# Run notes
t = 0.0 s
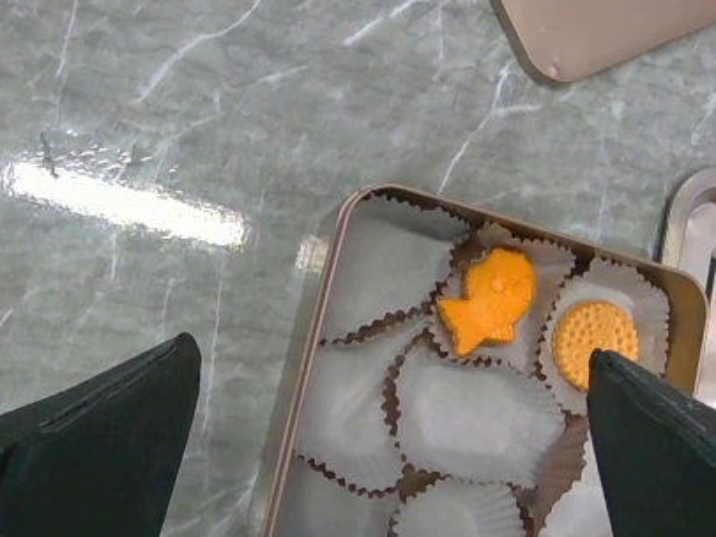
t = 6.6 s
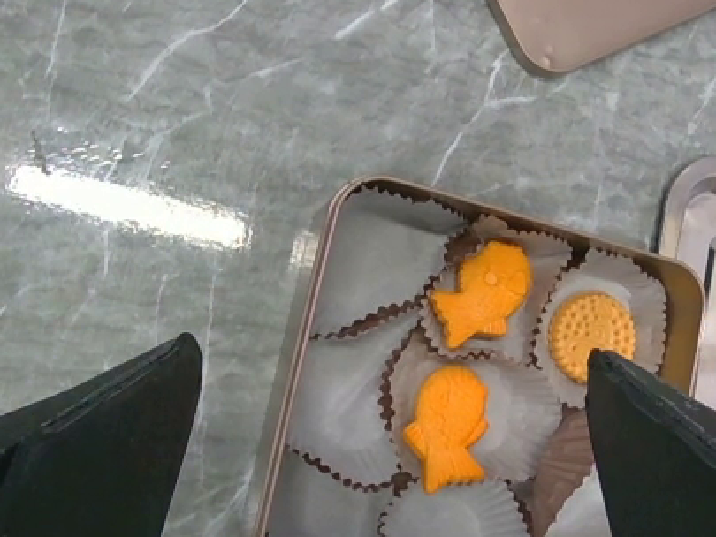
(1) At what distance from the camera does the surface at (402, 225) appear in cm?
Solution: 33.7
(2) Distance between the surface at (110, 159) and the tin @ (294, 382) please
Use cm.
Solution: 13.3
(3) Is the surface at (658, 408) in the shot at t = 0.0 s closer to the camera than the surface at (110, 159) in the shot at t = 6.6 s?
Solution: yes
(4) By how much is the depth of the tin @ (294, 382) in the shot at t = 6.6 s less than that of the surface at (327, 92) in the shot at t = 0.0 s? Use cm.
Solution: 6.3
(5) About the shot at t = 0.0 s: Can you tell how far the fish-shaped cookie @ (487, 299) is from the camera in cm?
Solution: 33.1
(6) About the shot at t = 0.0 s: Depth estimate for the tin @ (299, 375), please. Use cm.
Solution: 28.0
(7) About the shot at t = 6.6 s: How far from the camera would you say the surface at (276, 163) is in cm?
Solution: 33.5
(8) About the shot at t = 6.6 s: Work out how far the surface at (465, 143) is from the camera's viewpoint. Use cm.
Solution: 35.6
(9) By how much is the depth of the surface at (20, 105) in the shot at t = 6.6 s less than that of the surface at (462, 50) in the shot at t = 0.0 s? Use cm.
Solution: 4.7
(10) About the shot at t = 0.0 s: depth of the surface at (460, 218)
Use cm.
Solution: 31.8
